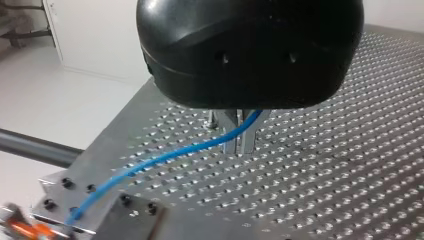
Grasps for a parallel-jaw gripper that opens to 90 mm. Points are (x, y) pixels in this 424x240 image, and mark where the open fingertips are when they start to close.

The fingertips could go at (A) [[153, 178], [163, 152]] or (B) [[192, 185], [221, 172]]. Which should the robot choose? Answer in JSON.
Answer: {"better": "A", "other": "slips"}

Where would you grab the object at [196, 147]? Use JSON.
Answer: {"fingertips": [[122, 165], [199, 165]]}

